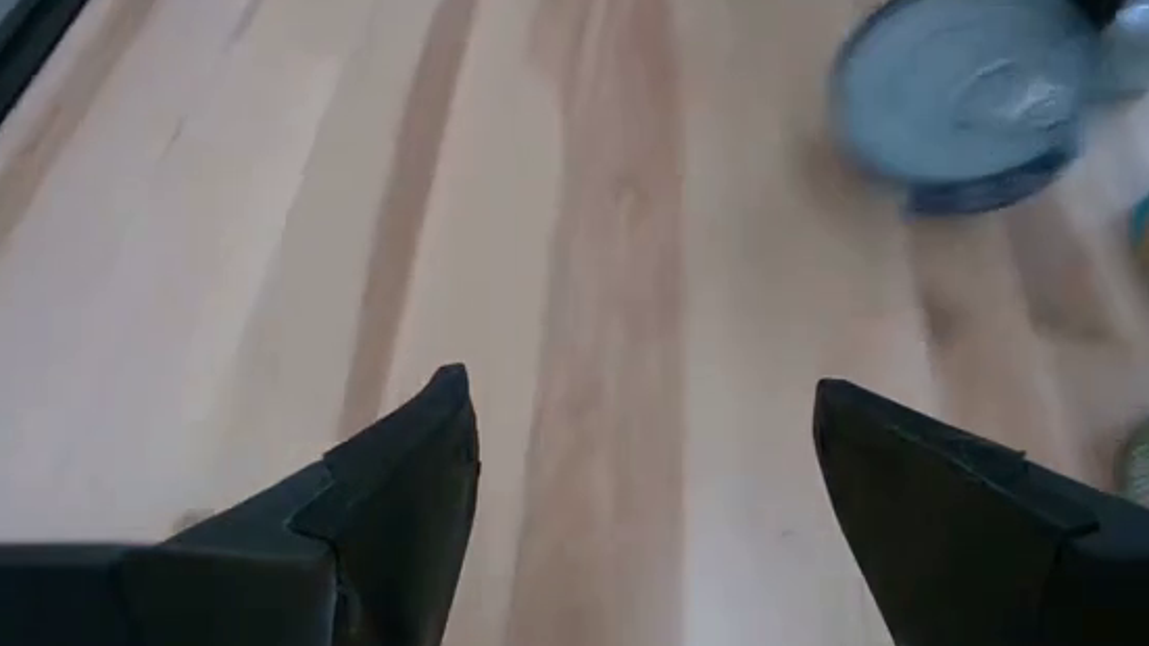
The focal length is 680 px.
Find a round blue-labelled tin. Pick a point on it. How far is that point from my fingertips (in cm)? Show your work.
Where the fingertips would meet: pixel (657, 401), depth ≈ 10.9 cm
Round blue-labelled tin: pixel (964, 67), depth ≈ 22.2 cm
Forward = object depth - fingertip depth = 22.2 - 10.9 = 11.3 cm
Right of the fingertips ≈ 11.3 cm
Down from the fingertips ≈ -9.1 cm
Total distance = √(forward² + right² + down²) = √(11.3² + 11.3² + (-9.1)²) = 18.4 cm
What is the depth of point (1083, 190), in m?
0.288
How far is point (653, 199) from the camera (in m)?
0.250
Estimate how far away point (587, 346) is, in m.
0.215
